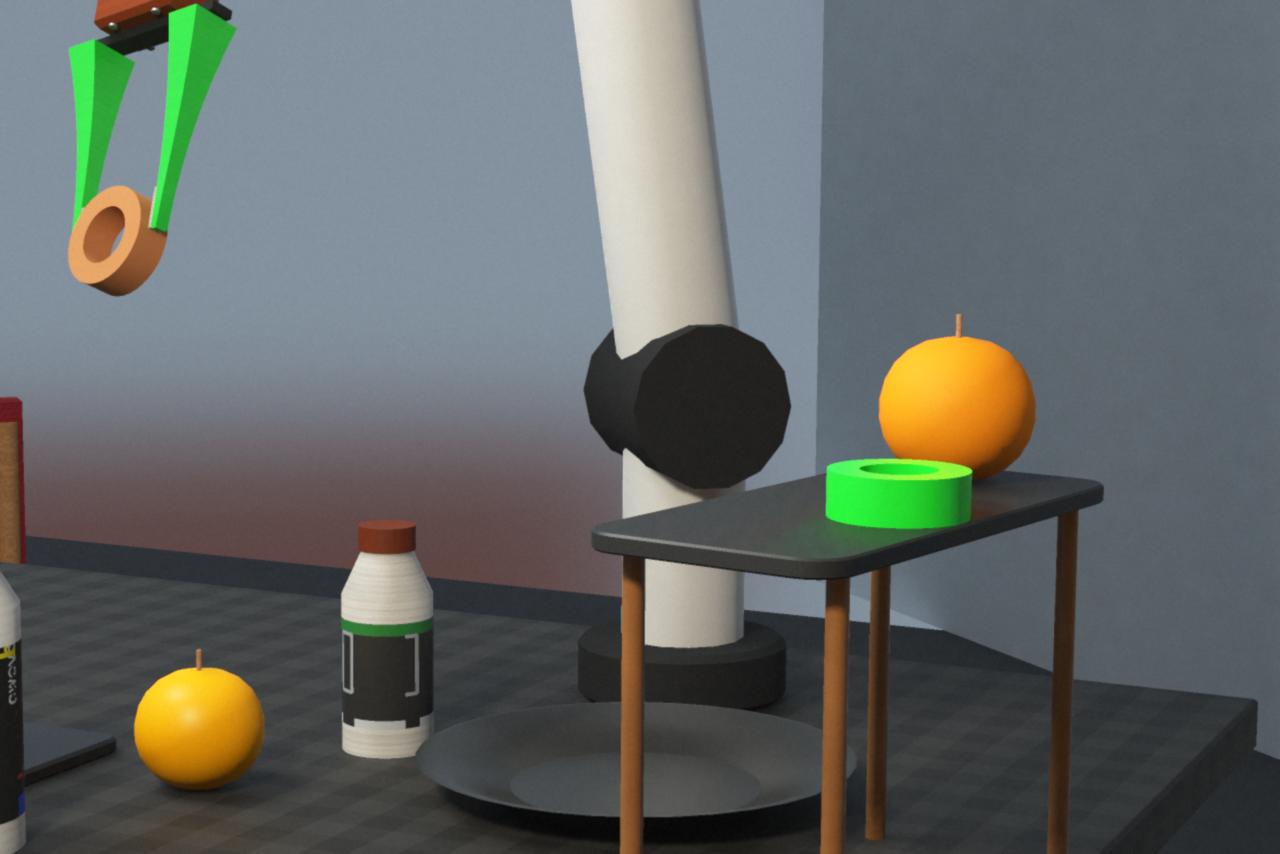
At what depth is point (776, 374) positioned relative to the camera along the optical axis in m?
1.363

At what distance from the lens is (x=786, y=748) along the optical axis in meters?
1.254

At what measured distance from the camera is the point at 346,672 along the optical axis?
128.2cm

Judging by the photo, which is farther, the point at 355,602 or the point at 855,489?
the point at 355,602

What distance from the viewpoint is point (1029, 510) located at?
3.329 ft

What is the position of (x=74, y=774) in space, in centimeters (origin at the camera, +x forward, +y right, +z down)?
(124.1, -28.4, 17.5)

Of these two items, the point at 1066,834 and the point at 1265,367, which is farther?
the point at 1265,367

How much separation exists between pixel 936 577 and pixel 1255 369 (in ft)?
4.345

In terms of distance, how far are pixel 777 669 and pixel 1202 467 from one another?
3619 millimetres

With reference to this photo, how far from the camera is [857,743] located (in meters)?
1.315

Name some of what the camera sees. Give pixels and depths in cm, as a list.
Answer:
- bottle (387, 645): 126.9 cm
- plate (587, 763): 125.5 cm

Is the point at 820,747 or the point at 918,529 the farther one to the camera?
the point at 820,747

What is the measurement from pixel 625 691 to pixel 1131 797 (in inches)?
14.16

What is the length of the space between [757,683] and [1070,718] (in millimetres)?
322

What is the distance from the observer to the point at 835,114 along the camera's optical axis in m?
6.211

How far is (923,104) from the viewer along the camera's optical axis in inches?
228.54

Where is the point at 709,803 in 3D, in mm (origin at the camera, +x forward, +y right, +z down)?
(1185, 33, 181)

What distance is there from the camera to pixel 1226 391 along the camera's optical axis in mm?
4782
